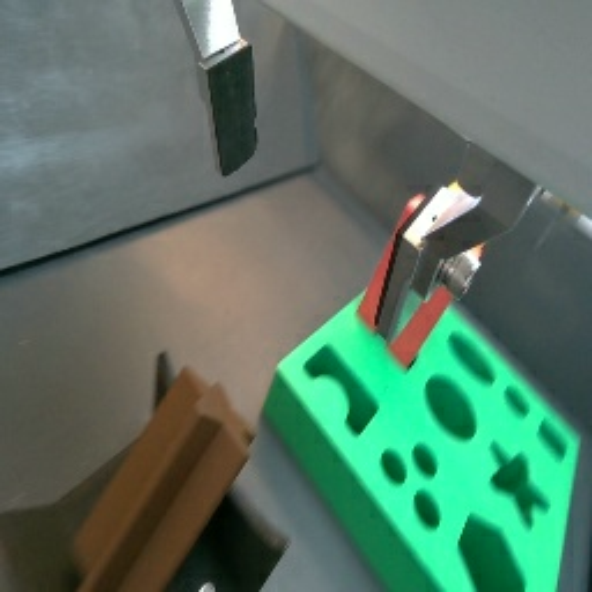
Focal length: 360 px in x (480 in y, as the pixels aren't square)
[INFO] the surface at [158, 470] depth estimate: 0.18 m.
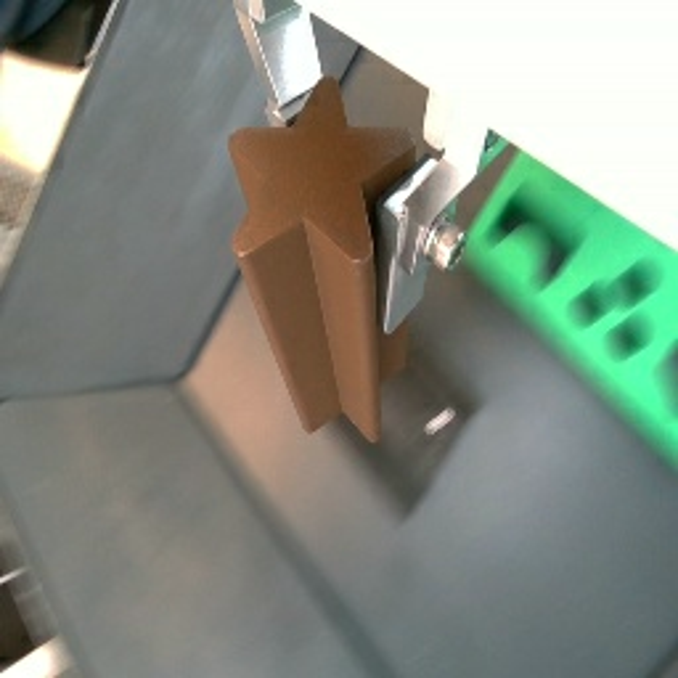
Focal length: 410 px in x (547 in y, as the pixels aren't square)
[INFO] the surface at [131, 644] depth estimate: 0.39 m.
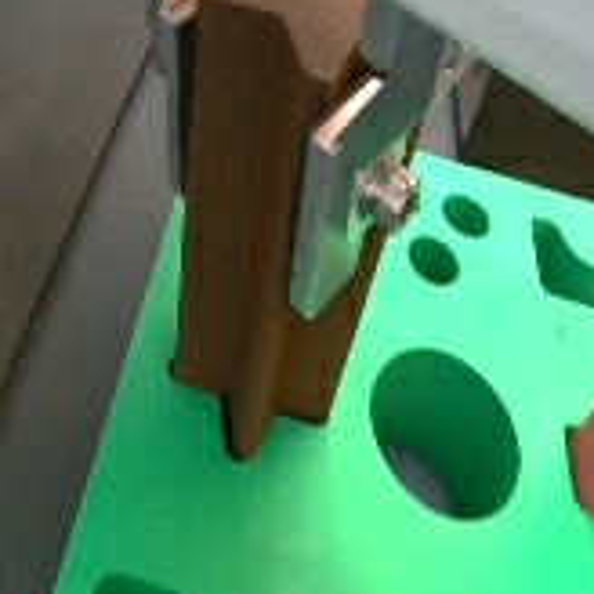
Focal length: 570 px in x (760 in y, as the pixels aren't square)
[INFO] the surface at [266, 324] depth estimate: 0.15 m.
